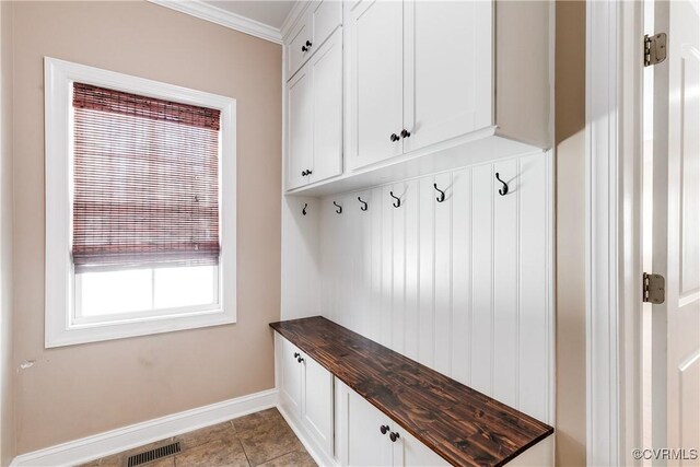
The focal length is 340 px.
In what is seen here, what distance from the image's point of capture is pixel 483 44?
1.03 meters

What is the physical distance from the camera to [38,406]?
5.98 feet

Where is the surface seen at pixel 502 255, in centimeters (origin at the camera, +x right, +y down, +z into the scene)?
(62, 9, 136)

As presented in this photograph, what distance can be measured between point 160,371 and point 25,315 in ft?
2.50

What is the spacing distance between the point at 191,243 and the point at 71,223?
63 centimetres

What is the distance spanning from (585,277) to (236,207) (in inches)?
79.7

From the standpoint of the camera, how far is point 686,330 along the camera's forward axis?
128cm

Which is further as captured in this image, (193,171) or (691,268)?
(193,171)

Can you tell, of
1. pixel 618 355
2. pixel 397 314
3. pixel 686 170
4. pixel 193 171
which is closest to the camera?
pixel 618 355

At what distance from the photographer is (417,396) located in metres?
1.43

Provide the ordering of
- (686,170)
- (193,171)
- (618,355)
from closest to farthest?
(618,355), (686,170), (193,171)

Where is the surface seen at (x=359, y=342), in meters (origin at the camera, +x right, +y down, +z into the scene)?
(0.06, 0.68, 2.07)

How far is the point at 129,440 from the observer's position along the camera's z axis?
2016mm

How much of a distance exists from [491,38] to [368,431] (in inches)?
62.0

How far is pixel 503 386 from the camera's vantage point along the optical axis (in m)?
1.35

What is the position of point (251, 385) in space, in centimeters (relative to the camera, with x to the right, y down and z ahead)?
(-71, 110, 242)

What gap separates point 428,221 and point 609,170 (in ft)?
2.58

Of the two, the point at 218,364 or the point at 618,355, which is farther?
the point at 218,364

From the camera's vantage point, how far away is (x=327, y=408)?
177 cm

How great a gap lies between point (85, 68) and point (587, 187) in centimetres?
253

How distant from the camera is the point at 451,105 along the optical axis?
1139 millimetres

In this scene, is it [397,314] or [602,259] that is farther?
[397,314]

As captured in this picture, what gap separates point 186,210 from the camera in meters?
2.21
